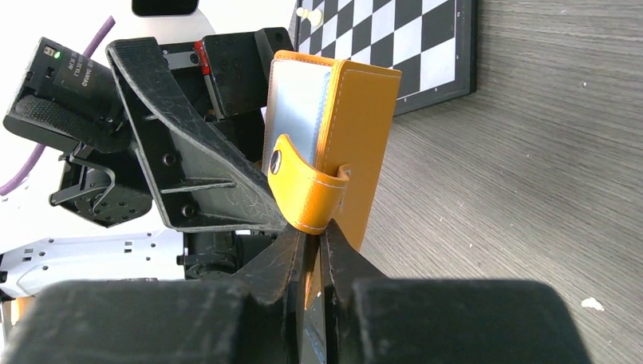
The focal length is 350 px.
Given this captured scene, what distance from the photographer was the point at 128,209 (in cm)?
30.3

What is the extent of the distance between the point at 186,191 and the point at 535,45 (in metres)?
0.249

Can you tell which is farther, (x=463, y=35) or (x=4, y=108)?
(x=4, y=108)

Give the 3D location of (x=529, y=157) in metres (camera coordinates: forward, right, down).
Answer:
(0.235, 0.142, -0.017)

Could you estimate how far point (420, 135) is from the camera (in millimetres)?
323

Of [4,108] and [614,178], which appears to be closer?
[614,178]

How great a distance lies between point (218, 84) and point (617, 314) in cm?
26.0

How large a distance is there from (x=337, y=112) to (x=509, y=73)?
0.196 metres

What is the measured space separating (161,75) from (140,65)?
1.0cm

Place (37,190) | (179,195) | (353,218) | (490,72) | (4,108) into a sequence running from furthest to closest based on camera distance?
(4,108) → (37,190) → (490,72) → (179,195) → (353,218)

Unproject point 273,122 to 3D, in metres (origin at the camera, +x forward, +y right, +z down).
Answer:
(0.158, -0.022, -0.027)

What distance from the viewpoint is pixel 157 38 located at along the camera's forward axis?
20.3cm

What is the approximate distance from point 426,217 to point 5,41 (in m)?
0.666

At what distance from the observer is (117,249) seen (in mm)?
425

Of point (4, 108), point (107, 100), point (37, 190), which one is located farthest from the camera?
point (4, 108)

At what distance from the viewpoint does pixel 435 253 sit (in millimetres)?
293

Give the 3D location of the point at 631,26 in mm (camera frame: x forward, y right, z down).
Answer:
(194, 175, -88)

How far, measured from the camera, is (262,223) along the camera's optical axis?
0.164 metres

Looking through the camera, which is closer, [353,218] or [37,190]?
[353,218]

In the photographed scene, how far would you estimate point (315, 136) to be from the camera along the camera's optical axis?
0.407 ft

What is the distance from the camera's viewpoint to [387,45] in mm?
344

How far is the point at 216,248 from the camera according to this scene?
0.465m

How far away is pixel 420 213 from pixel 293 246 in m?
0.233
